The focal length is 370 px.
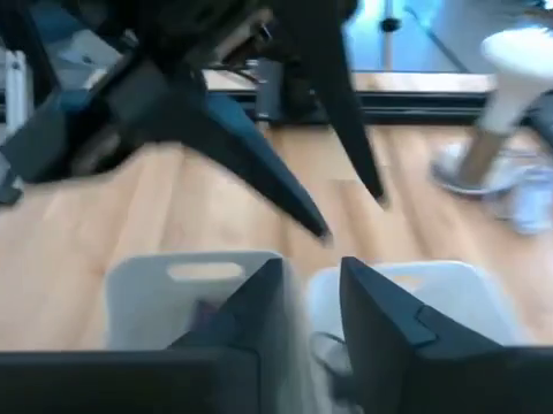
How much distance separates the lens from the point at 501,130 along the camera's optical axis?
0.41 meters

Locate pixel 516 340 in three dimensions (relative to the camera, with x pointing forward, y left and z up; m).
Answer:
(0.238, -0.156, -0.087)

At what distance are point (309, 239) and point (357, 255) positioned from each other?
5.4 cm

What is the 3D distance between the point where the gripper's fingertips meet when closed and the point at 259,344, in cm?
5.1

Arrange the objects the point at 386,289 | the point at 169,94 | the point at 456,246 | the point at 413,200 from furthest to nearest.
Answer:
the point at 413,200 → the point at 456,246 → the point at 169,94 → the point at 386,289

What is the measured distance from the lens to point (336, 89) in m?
0.12

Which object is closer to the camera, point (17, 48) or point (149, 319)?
point (149, 319)

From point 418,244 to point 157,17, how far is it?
1.172 feet

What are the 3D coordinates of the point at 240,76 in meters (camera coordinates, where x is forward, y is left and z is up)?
(0.657, 0.064, 0.230)

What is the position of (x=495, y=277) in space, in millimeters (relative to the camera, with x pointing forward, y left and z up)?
(371, -221, -71)

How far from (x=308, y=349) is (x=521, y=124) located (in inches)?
21.29

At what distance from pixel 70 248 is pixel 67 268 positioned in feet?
0.09

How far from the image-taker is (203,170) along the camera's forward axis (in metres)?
0.48

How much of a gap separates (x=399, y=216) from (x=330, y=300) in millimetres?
184

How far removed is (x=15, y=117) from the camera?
48.0 cm

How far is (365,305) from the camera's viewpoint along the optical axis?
0.08 meters

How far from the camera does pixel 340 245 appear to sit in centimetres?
39.8

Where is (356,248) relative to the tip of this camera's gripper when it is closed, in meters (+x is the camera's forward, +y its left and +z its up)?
(0.286, -0.073, -0.025)

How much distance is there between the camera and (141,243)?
15.58 inches

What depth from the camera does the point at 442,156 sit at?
506mm

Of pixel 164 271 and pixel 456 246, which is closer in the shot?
pixel 164 271

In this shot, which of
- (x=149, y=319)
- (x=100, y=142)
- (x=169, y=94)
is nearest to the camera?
(x=169, y=94)

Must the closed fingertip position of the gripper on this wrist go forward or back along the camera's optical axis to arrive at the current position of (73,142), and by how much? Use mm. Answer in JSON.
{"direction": "forward", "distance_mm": 21}

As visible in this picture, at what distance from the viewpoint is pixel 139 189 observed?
1.498 feet

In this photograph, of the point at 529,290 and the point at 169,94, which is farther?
the point at 529,290

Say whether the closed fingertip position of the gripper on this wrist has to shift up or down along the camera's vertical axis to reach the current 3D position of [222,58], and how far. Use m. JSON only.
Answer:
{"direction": "up", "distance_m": 0.073}

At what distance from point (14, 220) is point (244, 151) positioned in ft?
1.33
